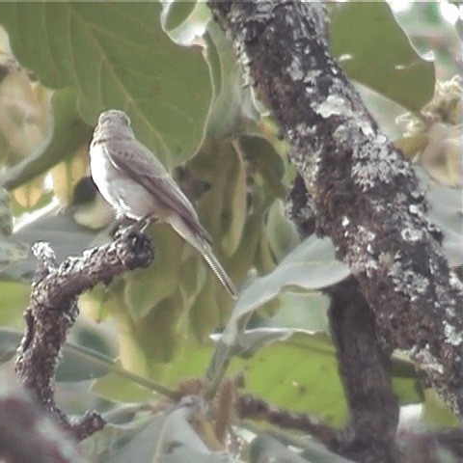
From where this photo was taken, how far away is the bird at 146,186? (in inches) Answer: I'd estimate 40.6 in.
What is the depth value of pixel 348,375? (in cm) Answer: Looks like 95.7 cm.
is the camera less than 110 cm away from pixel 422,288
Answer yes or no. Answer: yes
